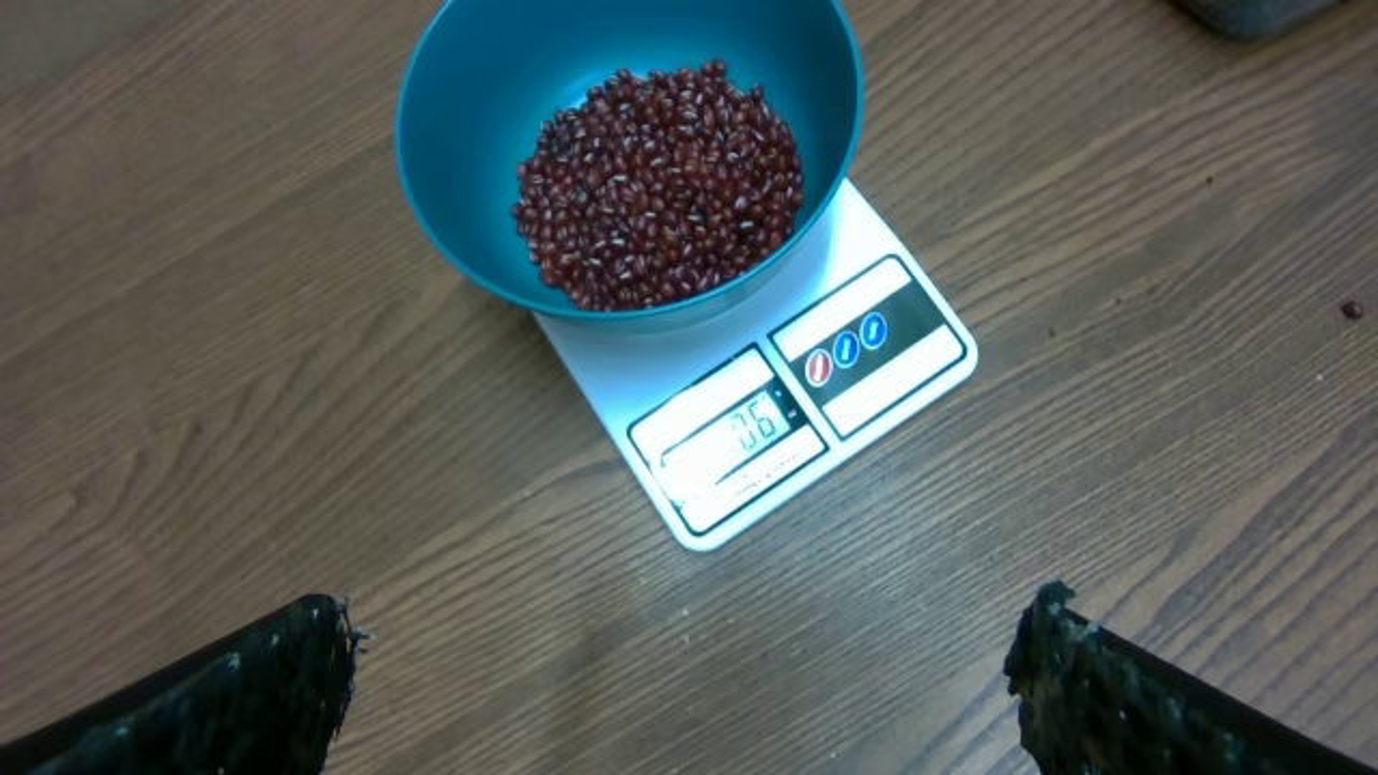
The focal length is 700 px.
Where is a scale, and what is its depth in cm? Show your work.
Location: (739, 399)
Opposite edges: (615, 439), (907, 253)
Size in the image = √((907 - 615)² + (439 - 253)²) = 346 px
Actual size ≈ 15.1 cm
Depth = focal length × actual size / size in the image = 700 × 15.1 / 346 = 30.5 cm
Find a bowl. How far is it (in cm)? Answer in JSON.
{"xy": [513, 57], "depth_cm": 29.5}
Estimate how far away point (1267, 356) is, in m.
0.299
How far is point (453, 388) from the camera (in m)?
0.335
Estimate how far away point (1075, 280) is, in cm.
31.7
